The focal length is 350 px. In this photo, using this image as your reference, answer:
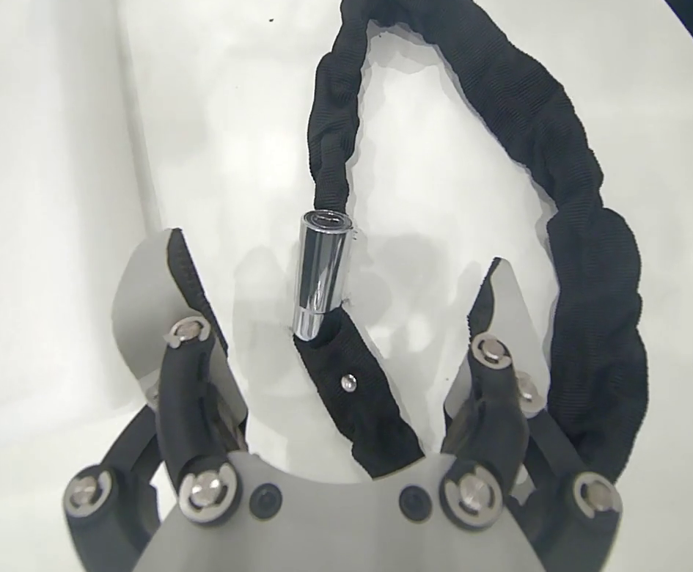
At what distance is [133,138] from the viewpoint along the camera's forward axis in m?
0.177

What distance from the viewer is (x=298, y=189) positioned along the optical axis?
6.50 inches

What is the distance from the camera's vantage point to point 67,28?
0.476 feet

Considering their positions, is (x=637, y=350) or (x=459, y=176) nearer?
(x=637, y=350)

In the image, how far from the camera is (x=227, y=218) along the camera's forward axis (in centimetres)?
16.8

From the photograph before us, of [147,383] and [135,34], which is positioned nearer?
[147,383]

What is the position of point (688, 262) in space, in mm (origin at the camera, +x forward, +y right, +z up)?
(145, 149, 10)

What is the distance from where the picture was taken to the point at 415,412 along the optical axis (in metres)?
0.151

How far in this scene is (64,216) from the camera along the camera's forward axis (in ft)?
0.437

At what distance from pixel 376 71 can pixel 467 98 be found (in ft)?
0.157

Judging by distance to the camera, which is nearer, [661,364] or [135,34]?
[661,364]

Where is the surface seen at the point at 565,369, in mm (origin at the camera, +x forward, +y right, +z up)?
(136, 85, -33)

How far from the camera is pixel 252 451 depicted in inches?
6.13

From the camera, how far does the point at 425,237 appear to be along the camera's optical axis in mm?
157

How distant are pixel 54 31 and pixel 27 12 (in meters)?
0.034

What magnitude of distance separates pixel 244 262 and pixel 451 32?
14.1 centimetres

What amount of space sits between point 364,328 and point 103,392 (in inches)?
3.96
